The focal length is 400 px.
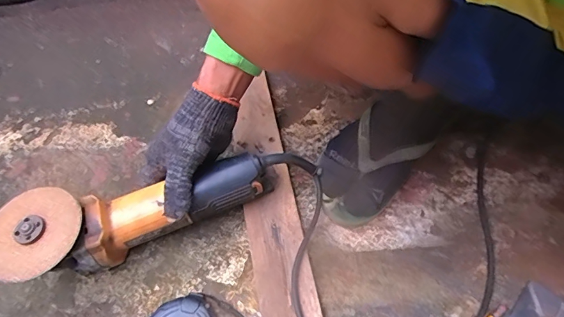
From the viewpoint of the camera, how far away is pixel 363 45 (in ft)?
0.73

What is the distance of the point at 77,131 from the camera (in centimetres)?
57.1

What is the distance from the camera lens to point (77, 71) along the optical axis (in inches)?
25.26

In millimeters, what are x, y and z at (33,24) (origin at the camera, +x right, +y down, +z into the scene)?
(-441, -237, 700)

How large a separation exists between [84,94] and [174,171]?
0.30 m

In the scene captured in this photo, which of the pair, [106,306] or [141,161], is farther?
[141,161]

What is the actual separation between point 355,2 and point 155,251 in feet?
1.26

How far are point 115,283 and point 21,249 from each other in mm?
108

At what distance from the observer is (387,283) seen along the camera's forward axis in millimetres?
444

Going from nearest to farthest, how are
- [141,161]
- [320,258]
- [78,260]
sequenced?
1. [78,260]
2. [320,258]
3. [141,161]

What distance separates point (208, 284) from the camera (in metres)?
0.45

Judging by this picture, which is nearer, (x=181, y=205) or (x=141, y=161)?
(x=181, y=205)

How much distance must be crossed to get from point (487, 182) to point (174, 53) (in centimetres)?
50.1

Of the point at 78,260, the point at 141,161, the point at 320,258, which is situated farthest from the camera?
the point at 141,161

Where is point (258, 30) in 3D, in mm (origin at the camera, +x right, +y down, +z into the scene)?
(-12, -63, 198)

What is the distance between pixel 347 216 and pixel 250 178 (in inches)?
4.77

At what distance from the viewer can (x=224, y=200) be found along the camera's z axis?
0.45 m

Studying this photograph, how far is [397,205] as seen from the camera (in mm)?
494

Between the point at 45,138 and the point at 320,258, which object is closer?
the point at 320,258

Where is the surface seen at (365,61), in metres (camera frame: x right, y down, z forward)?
(0.050, -0.058, 0.241)

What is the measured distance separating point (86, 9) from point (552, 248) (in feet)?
2.59

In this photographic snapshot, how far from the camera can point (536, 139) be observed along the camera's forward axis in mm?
535

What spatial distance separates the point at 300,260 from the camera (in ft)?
1.46
